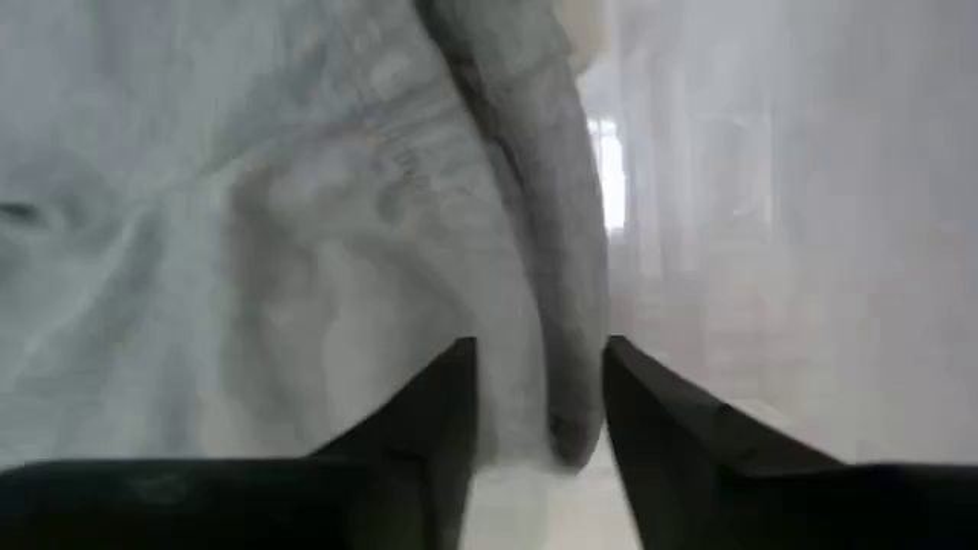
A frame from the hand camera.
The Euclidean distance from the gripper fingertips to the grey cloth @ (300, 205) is 0.08 meters.
